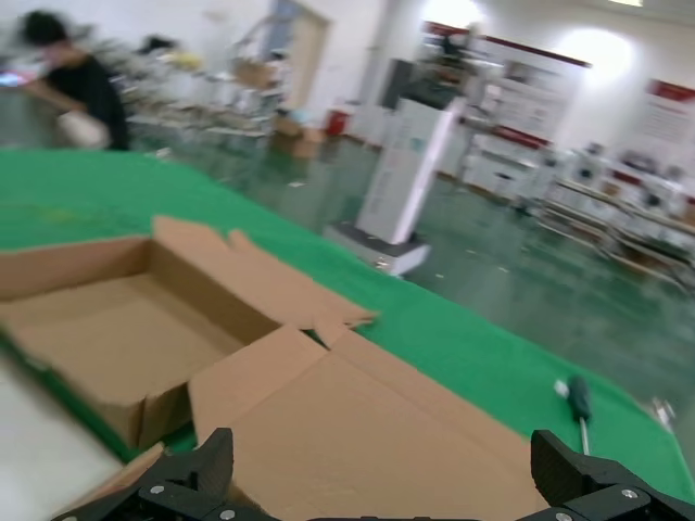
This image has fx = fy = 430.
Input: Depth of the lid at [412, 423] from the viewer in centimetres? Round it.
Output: ~39 cm
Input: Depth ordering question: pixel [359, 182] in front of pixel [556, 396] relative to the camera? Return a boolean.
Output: False
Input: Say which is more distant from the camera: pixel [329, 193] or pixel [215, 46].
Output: Pixel [215, 46]
